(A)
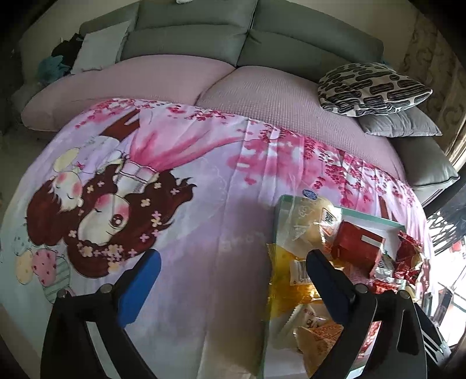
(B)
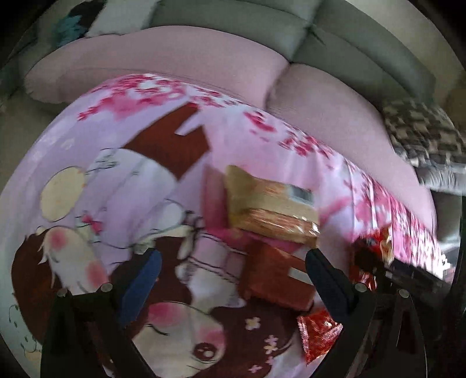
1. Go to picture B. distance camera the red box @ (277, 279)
Approximately 122 mm
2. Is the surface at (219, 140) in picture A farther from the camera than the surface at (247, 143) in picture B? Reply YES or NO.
YES
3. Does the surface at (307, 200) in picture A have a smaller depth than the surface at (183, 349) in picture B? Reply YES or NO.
NO
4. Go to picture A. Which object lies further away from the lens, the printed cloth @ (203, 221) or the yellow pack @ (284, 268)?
The printed cloth
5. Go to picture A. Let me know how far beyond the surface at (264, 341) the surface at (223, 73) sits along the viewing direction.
Approximately 495 mm
